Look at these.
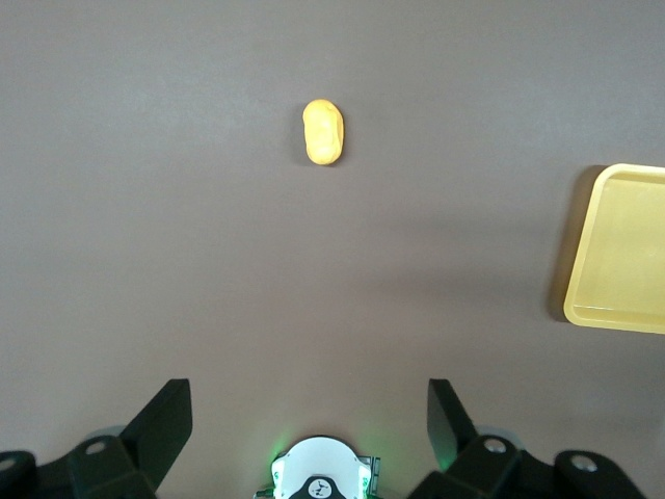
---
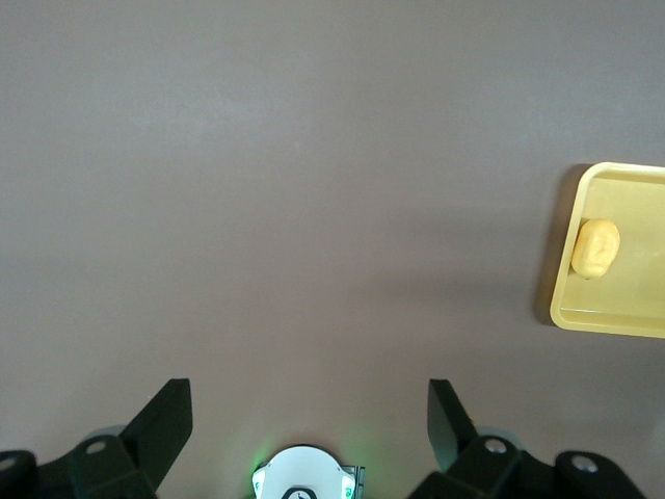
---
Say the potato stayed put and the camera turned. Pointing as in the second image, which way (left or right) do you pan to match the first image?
Right
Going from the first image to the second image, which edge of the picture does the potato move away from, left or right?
Left
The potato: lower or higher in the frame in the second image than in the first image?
Lower
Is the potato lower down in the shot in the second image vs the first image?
Yes
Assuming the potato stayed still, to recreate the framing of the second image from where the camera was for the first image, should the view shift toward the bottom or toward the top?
Toward the top
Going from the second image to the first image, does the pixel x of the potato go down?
Yes
